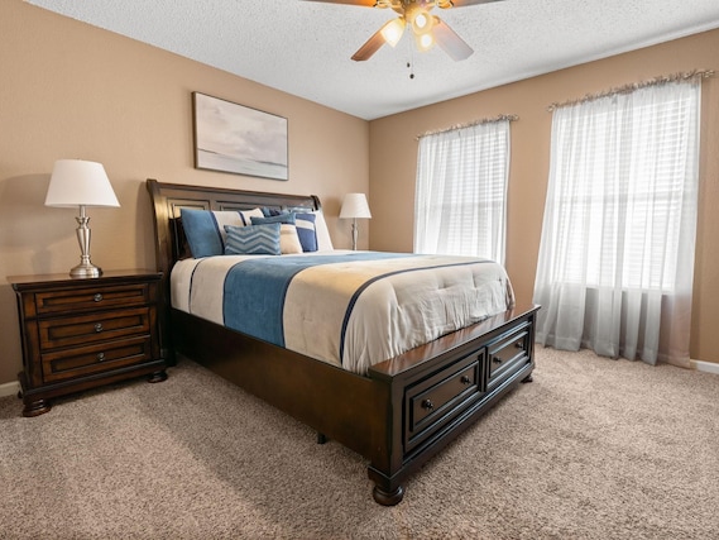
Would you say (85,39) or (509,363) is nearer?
(509,363)

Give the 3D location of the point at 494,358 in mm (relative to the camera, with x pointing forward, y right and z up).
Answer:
(2027, 779, -507)

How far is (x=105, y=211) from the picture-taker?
9.37 ft

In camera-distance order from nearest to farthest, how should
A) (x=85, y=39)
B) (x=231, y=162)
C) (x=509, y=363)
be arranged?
(x=509, y=363) < (x=85, y=39) < (x=231, y=162)

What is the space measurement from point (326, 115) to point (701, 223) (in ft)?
12.3

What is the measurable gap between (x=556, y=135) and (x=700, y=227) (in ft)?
4.38

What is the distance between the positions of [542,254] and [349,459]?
8.69ft

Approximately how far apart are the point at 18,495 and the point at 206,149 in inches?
106

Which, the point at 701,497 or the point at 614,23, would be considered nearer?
the point at 701,497

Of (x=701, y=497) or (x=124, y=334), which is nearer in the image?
(x=701, y=497)

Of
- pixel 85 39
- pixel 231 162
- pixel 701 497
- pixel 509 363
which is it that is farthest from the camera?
pixel 231 162

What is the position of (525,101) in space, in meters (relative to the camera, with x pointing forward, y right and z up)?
(3.43, 1.62, 1.64)

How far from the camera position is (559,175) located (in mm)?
3208

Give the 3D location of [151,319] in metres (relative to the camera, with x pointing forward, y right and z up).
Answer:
(2.61, -1.46, -0.35)

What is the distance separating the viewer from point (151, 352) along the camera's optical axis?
2605 mm

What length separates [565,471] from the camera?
1.54 meters

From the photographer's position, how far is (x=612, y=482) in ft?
4.80

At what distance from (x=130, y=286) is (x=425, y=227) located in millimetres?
2964

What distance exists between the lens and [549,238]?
3.30 metres

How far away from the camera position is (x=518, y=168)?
138 inches

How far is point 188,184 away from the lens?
10.8ft

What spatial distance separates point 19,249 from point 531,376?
11.9 feet

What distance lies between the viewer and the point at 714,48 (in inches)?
98.0
